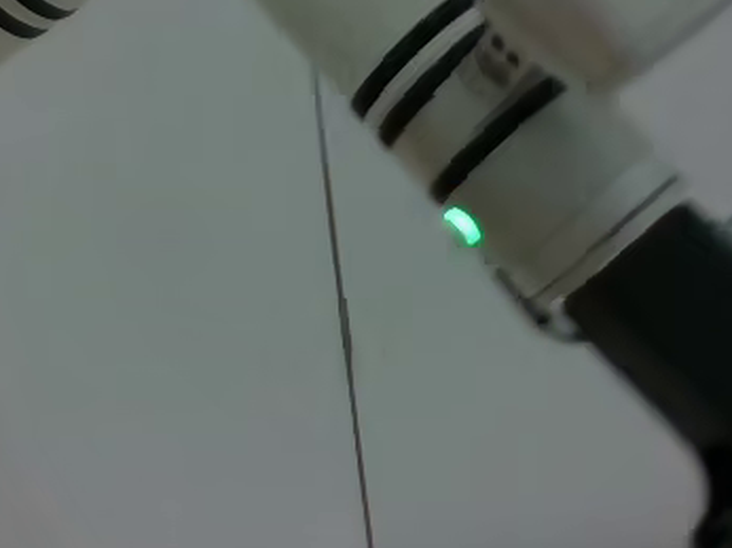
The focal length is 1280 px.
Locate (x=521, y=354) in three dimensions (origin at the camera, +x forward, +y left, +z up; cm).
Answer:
(85.9, -10.2, -5.3)

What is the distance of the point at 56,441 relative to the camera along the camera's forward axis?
0.82 meters

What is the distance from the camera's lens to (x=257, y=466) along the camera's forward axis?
0.84m

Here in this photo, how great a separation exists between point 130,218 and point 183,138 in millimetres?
62

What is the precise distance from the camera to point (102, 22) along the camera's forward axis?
2.593 feet

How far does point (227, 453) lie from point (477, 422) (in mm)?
167

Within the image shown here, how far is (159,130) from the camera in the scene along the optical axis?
0.81 m

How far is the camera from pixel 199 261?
821 millimetres

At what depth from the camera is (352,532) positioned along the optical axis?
85.7 centimetres

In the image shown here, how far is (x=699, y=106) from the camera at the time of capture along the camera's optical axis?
0.85m

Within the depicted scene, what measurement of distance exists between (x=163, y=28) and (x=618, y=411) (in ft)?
1.28

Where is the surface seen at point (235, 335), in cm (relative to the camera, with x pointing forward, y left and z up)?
(83.0, 8.5, -4.0)

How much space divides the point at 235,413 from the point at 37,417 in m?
0.13

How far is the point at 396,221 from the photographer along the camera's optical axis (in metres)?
0.83

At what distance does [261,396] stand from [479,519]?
0.17 m

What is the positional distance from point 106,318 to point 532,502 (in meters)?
0.31

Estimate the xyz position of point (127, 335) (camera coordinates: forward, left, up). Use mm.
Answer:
(820, 154, -40)

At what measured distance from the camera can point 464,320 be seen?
2.789 ft
